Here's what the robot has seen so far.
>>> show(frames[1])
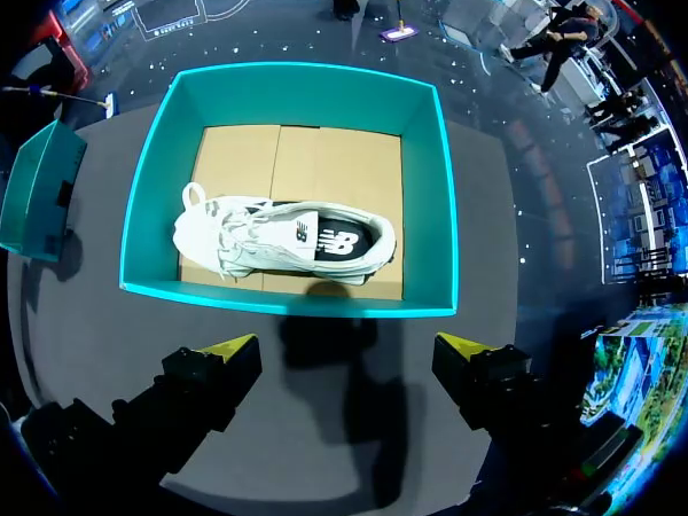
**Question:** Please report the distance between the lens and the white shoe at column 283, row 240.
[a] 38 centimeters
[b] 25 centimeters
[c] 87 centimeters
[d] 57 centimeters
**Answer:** b

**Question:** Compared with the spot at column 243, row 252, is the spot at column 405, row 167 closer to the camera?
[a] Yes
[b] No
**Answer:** b

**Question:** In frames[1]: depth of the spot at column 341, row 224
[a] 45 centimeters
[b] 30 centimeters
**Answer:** b

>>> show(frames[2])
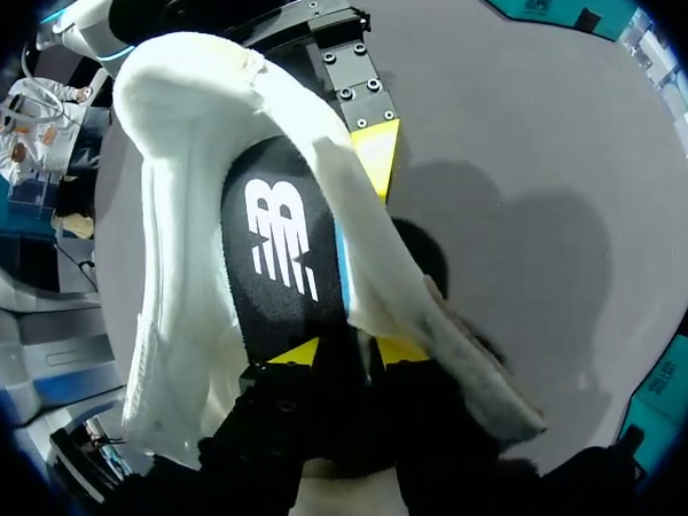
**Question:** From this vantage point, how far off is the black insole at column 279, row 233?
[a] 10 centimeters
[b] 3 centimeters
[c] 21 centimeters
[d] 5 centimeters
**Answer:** a

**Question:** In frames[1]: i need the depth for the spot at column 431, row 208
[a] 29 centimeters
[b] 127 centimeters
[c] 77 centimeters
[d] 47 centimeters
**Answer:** a

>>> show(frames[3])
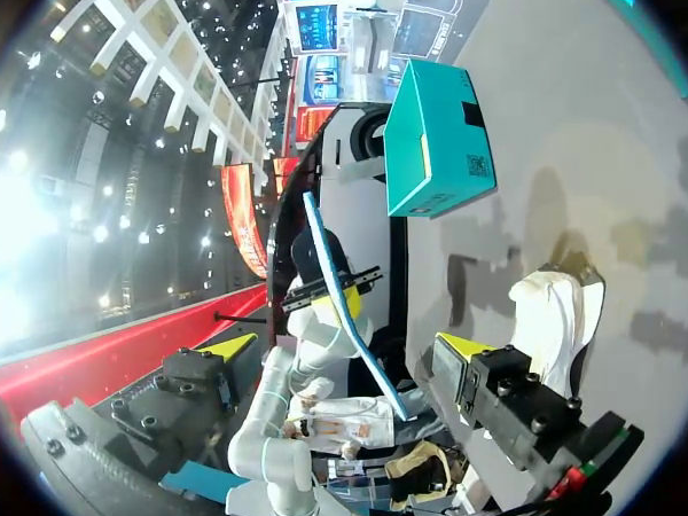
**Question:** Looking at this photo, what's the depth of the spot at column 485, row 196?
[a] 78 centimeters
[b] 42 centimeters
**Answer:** b

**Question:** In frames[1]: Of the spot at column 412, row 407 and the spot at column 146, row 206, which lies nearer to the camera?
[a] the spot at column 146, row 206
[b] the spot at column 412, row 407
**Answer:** a

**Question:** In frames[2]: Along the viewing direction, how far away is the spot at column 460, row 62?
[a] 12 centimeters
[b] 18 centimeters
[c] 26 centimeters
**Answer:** a

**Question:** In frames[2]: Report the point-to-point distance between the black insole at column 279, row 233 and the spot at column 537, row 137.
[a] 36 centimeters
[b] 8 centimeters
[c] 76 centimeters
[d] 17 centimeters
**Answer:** d

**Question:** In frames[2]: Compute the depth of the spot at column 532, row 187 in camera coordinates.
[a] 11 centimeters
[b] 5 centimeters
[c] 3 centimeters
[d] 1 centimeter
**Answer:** a

